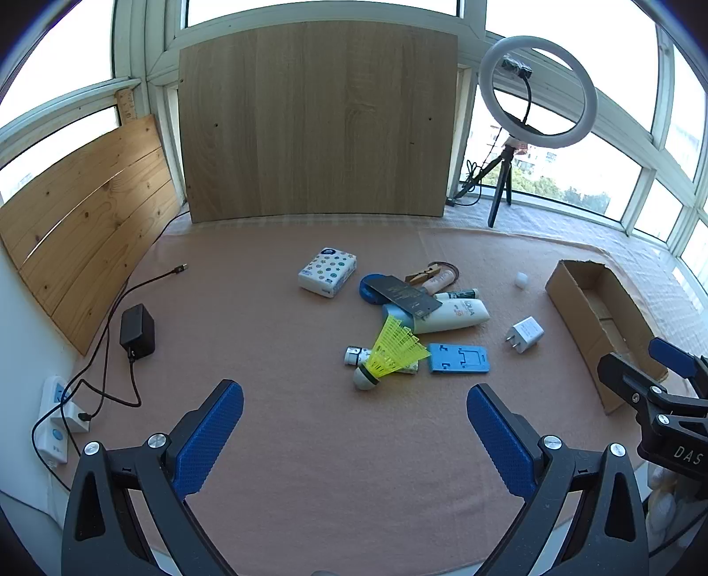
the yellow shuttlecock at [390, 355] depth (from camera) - 263 millimeters
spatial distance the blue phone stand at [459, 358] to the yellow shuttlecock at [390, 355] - 97 millimeters
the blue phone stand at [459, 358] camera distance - 300 millimeters
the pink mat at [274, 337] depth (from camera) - 319 millimeters
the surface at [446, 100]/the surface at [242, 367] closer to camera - the surface at [242, 367]
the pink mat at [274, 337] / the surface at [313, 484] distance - 178 millimeters
